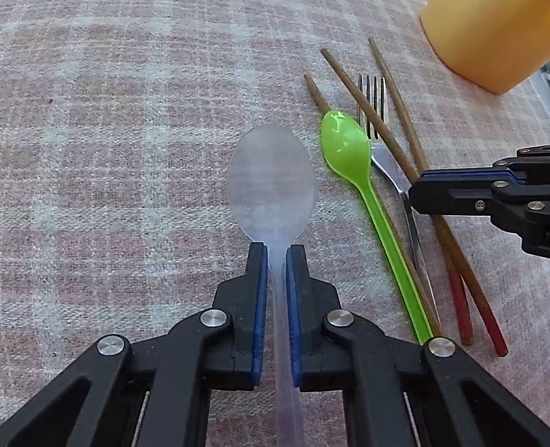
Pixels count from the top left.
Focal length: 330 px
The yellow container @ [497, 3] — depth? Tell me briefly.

Along the camera's viewing axis, the yellow container @ [497, 3] is 0.17m out.

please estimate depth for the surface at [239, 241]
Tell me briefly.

The surface at [239, 241] is at a depth of 0.14m.

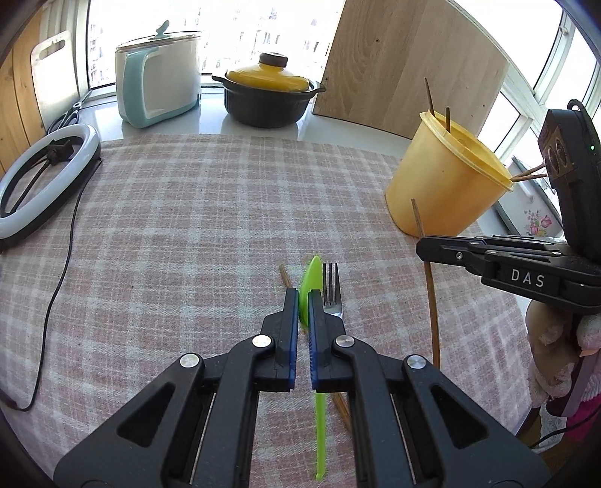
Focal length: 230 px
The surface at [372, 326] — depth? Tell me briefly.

Along the camera's viewing axis, the surface at [372, 326] is 0.20m out.

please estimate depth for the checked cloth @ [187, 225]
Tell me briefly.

The checked cloth @ [187, 225] is at a depth of 0.21m.

